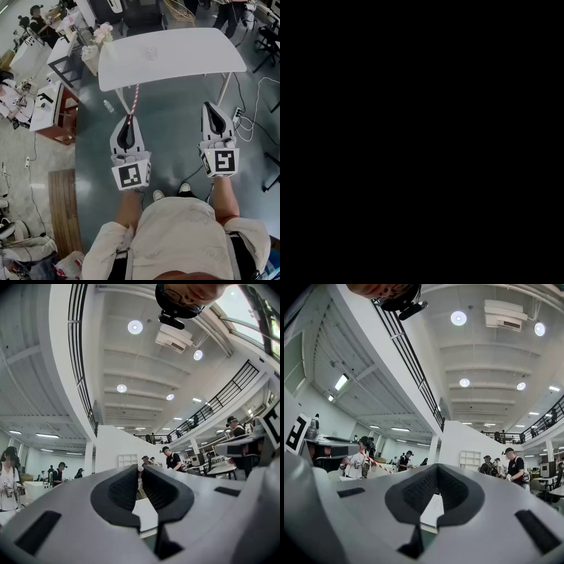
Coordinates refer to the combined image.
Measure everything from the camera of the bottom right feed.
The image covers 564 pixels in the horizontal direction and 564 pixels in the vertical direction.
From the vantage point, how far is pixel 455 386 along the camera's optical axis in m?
5.66

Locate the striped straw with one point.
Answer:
(379, 464)

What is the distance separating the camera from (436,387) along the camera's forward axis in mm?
4413

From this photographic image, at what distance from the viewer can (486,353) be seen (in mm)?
2892

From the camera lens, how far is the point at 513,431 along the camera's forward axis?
631.1 centimetres

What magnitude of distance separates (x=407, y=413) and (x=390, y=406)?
718 mm

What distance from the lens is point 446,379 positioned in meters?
5.41

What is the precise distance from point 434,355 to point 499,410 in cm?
741.4

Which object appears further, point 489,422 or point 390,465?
point 489,422

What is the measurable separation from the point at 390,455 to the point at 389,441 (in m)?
1.56

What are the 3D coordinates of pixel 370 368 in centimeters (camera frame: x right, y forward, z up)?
(-110.3, 137.2, 109.2)

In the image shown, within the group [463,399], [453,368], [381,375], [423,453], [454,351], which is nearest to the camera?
[381,375]

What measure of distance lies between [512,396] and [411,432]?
8.61m

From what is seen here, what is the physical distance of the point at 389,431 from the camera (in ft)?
22.02

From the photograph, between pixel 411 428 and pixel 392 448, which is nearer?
pixel 411 428

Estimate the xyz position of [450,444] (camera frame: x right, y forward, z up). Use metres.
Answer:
(1.478, 4.425, -1.170)

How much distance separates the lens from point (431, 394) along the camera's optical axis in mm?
3562

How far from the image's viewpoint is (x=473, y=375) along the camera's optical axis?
4.45 metres
